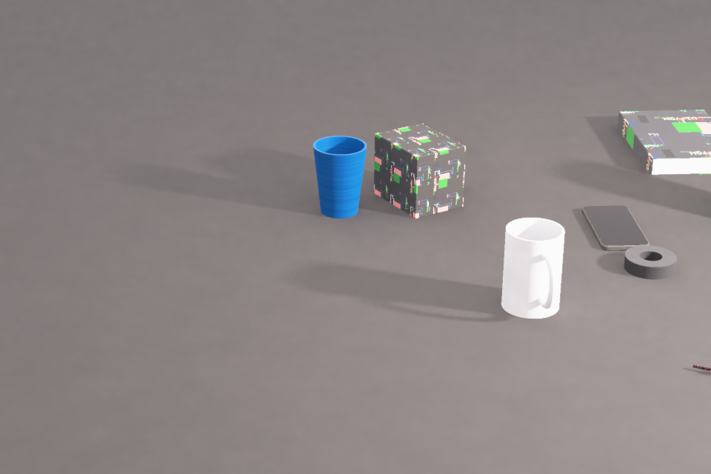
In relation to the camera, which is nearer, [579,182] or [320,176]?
[320,176]

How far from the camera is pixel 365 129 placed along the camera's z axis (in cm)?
272.6

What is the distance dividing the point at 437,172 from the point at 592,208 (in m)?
0.24

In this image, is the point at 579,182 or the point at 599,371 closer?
the point at 599,371

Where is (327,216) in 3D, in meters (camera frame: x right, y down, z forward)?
(-0.041, -0.030, 2.390)

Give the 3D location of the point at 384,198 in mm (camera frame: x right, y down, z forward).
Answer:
(44, -60, 2452)

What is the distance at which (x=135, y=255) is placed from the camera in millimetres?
2257

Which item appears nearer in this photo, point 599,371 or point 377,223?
point 599,371

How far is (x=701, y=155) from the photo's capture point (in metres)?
2.56

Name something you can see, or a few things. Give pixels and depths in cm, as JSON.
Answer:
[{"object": "cup", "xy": [339, 174], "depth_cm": 234.7}]

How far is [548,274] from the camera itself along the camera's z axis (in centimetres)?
207.6

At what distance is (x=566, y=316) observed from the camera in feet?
6.91

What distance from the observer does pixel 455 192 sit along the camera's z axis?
2.41 metres

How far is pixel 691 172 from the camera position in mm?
2564

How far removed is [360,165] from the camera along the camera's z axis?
235.7 centimetres

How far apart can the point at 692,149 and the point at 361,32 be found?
88.0 centimetres

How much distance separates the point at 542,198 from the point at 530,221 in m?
0.35

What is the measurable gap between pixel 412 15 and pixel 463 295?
51.53 inches
